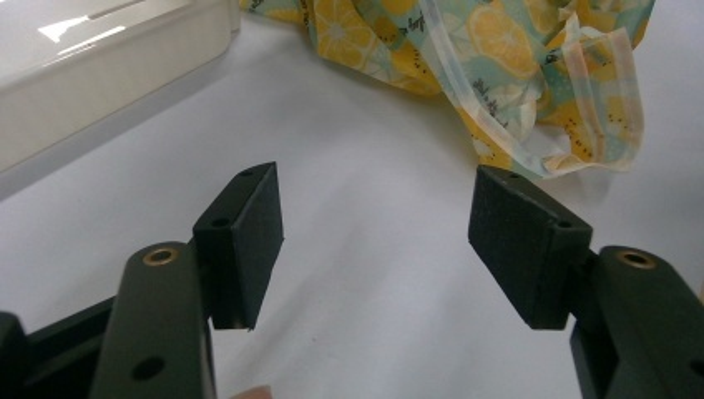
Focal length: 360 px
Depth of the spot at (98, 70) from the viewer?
0.155 m
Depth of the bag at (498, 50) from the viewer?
0.205 m
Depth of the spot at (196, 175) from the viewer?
0.172 m
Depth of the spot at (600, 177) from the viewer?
0.219 m
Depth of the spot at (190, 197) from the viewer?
0.166 m
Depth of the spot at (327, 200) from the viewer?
0.177 m
